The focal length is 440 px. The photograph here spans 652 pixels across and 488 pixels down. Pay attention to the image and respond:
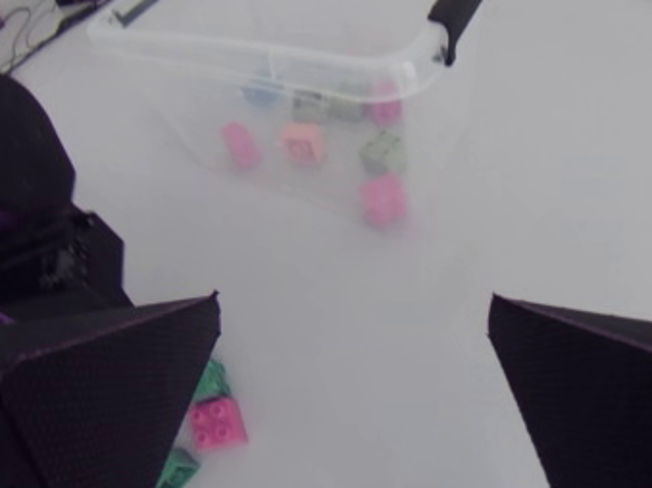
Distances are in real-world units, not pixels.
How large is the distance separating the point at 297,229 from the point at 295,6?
0.212m

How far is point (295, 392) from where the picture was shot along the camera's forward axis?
11.37 inches

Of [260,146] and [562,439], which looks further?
[260,146]

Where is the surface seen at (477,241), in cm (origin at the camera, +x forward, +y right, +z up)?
(31.4, 11.3, 0.1)

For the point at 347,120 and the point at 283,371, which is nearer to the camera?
the point at 347,120

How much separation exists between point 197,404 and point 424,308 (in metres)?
0.170

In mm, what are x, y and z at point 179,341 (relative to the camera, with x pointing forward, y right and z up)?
(86, -30, -21)

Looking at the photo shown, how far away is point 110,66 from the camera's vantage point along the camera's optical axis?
605 mm

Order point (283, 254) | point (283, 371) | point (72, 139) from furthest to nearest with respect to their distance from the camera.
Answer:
point (72, 139) > point (283, 254) > point (283, 371)

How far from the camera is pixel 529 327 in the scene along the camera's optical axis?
0.272 ft

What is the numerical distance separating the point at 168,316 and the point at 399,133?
0.171 m

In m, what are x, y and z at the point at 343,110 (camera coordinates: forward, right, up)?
(0.220, 0.009, 0.069)

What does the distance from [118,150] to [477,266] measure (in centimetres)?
41.5

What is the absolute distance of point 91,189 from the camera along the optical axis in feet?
1.474

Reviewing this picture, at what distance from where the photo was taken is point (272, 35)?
413mm

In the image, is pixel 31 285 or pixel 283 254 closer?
pixel 31 285

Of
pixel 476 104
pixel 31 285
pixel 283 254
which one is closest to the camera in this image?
pixel 31 285

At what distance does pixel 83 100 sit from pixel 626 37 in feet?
2.483

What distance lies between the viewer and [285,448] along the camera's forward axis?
27.0 centimetres

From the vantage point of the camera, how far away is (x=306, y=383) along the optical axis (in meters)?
0.291

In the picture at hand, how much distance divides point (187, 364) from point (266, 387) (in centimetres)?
21.9

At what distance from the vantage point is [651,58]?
1.209 ft

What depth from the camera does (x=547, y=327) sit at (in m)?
0.075
